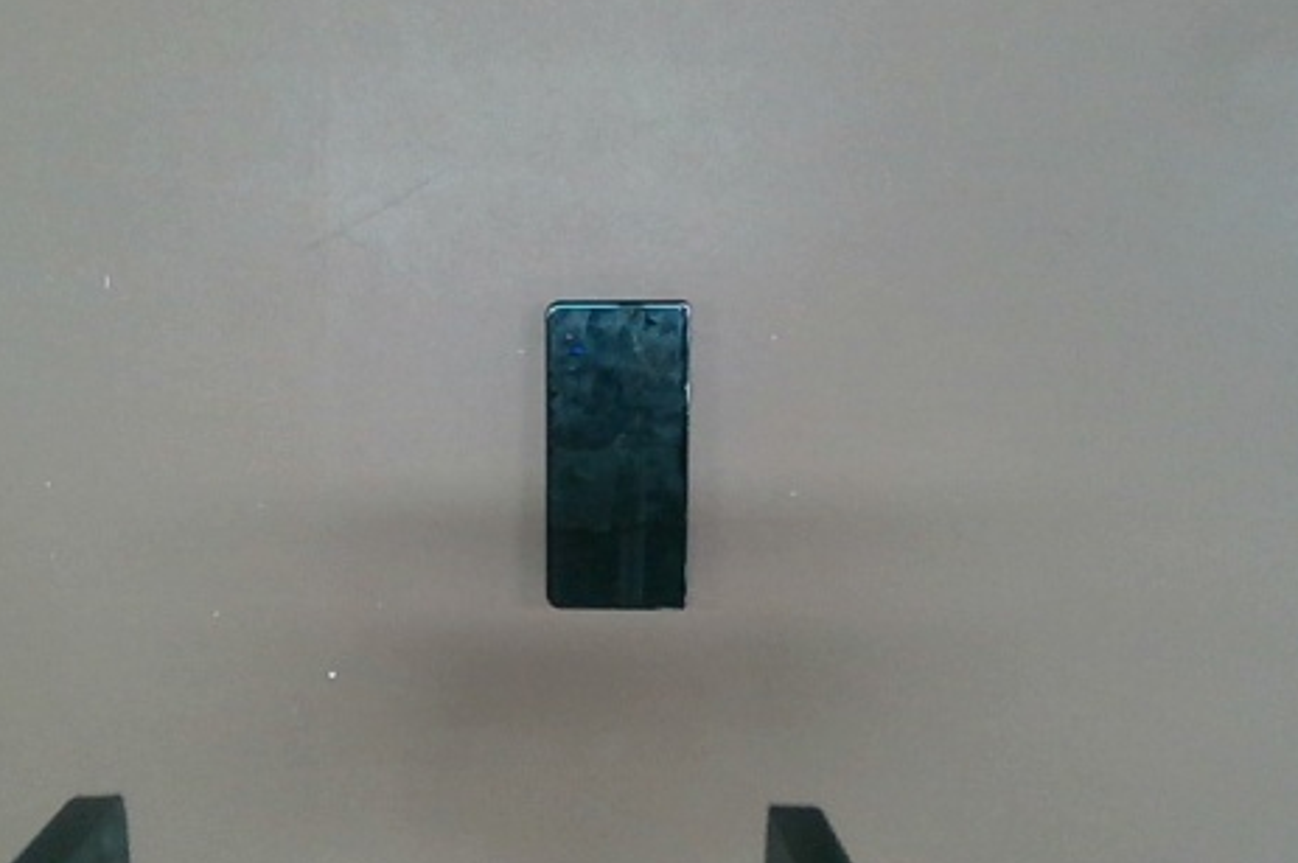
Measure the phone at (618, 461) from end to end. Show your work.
Actual size ≈ 15.6 cm
Edge pixels: (618, 301), (618, 609)
Size in the image = 609 − 301 = 308 px
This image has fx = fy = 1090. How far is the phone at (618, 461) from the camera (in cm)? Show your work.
Distance from the camera = focal length × actual size / size in the image = 1090 × 15.6 / 308 = 55.2 cm
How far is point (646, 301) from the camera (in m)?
0.544
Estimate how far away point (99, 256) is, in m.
0.553
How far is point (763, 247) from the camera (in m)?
0.541
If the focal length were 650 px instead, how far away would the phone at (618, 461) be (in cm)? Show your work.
Distance from the camera = focal length × actual size / size in the image = 650 × 15.6 / 308 = 32.9 cm
